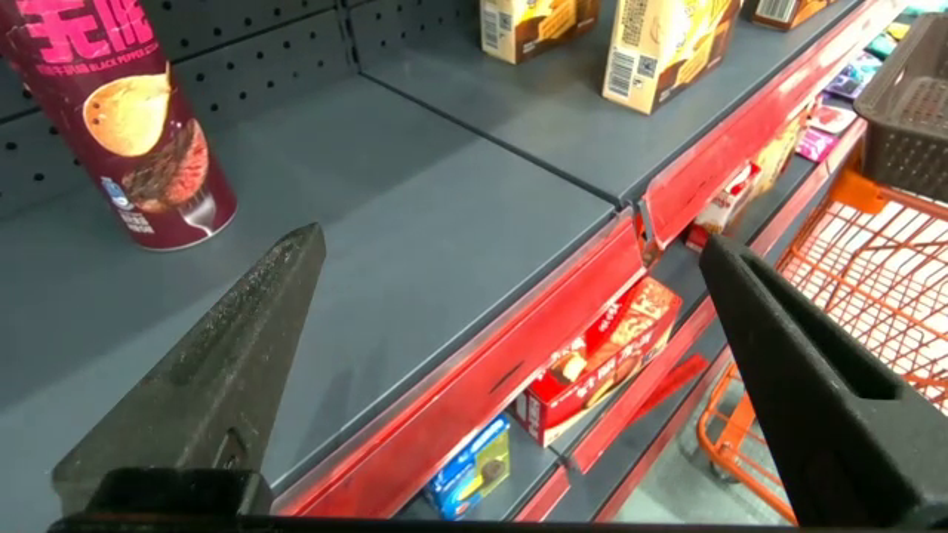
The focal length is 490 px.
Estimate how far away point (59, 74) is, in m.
0.21
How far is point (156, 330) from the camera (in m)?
0.25
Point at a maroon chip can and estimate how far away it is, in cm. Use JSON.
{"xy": [80, 49], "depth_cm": 21.1}
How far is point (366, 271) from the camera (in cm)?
26.2
